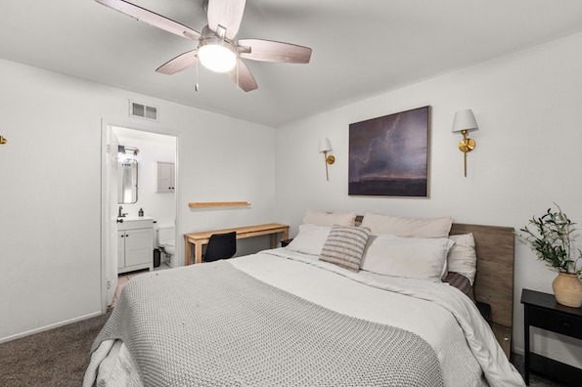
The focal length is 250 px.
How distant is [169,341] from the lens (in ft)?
3.43

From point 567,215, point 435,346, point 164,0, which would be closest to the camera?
point 435,346

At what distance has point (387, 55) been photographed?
205cm

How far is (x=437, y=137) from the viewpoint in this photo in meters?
2.41

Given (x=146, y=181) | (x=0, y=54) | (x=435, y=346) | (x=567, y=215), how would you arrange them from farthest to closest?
(x=146, y=181) → (x=0, y=54) → (x=567, y=215) → (x=435, y=346)

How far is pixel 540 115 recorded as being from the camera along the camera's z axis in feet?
6.17

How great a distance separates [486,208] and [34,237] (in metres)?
4.05

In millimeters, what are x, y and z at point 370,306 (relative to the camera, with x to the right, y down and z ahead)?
(453, 647, 1408)

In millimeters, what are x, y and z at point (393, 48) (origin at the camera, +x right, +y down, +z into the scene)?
(803, -1134, 1956)

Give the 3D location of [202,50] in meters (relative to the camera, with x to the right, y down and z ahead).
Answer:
(-0.49, -0.80, 1.40)

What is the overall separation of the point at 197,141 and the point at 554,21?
3.51m

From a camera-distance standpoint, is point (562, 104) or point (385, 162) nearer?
point (562, 104)

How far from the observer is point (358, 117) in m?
3.06

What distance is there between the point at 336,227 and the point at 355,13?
5.58 feet

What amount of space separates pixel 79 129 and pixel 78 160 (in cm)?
31

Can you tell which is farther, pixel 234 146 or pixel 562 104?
pixel 234 146

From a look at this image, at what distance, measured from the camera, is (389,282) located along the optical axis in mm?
1784

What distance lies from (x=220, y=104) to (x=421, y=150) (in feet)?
8.01

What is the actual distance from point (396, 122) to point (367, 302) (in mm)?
1983

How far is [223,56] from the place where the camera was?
1424 millimetres

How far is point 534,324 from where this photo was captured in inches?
63.9

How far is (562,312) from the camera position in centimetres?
152

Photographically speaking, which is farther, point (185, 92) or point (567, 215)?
point (185, 92)
